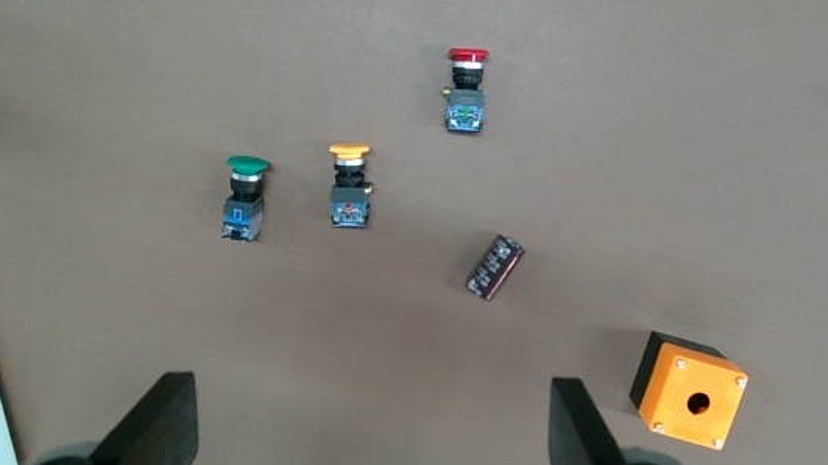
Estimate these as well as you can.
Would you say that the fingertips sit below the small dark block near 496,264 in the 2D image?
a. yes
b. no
a
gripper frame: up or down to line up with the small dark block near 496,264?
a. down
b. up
a
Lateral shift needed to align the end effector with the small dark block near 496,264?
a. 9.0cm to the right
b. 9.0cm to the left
a
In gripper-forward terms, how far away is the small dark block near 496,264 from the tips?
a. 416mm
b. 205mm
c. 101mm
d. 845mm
a
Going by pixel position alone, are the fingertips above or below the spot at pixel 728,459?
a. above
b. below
a
